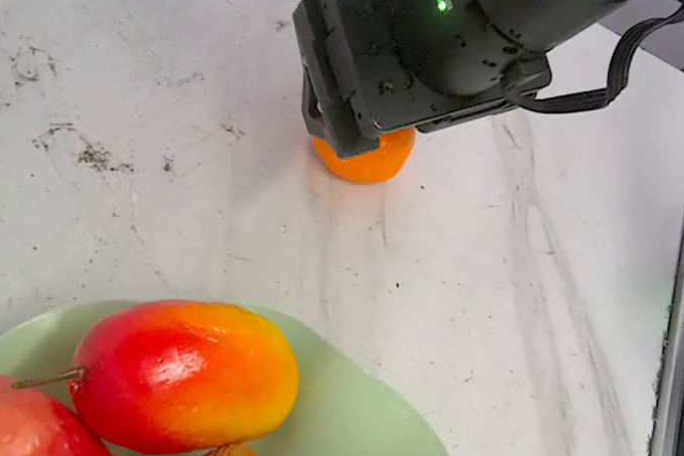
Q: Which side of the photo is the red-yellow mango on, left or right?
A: left
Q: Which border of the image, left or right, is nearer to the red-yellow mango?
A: left
